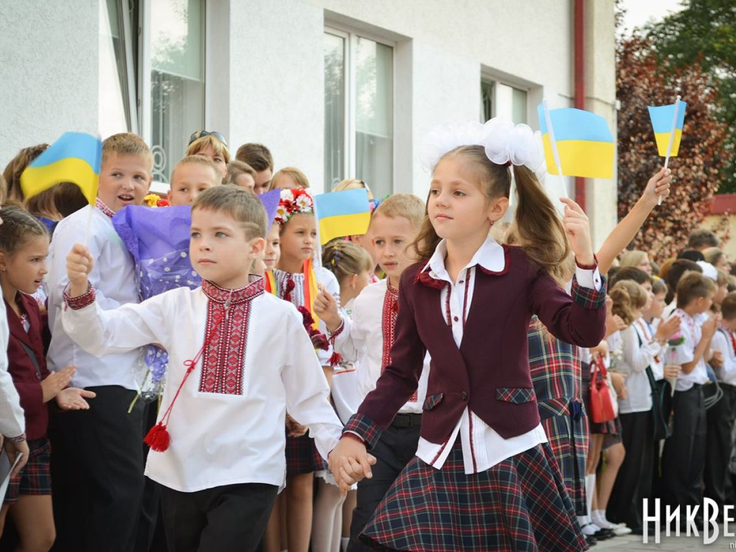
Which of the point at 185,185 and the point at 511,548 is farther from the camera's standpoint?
the point at 185,185

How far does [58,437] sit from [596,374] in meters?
4.11

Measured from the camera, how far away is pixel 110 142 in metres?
5.15

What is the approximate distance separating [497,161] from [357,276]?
9.71ft

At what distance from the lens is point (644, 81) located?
19647 millimetres

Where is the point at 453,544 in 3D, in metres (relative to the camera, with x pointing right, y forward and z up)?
(0.28, 3.49, -0.87)

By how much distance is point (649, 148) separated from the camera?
62.8 ft

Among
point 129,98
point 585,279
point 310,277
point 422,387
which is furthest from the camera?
point 129,98

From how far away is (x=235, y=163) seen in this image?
643cm

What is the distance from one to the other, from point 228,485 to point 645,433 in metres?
5.15

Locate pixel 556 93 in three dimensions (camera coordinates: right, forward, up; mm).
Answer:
(2402, 13669, 2321)

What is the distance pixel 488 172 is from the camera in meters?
3.78

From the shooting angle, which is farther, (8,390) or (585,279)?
(8,390)

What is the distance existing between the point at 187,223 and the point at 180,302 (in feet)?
1.91

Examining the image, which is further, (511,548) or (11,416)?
(11,416)

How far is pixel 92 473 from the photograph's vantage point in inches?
186

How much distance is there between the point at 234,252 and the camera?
419cm

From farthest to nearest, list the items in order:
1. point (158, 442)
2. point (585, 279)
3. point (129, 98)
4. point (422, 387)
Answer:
point (129, 98), point (422, 387), point (158, 442), point (585, 279)

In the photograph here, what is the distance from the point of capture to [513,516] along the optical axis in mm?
3423

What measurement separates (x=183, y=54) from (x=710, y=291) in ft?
15.5

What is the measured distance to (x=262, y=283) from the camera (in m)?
4.29

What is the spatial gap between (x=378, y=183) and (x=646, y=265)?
309 centimetres

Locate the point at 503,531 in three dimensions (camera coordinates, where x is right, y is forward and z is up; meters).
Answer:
(0.44, 3.47, -0.82)
